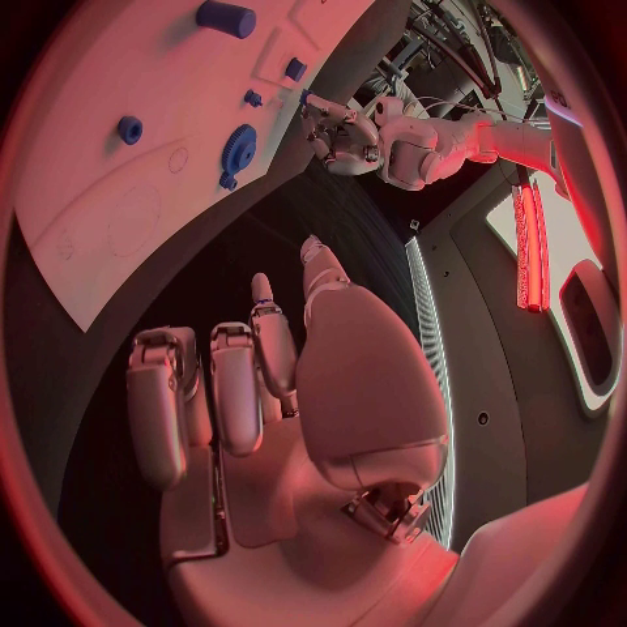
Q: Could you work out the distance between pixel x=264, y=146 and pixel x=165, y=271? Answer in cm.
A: 23.1 cm.
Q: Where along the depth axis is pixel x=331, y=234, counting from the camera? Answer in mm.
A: 1169 mm.
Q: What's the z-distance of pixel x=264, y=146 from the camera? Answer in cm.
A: 24.8 cm.
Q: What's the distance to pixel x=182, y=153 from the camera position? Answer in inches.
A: 4.4 in.
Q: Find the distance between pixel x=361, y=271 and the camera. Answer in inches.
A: 49.5 in.
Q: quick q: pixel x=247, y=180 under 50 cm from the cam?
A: Yes.
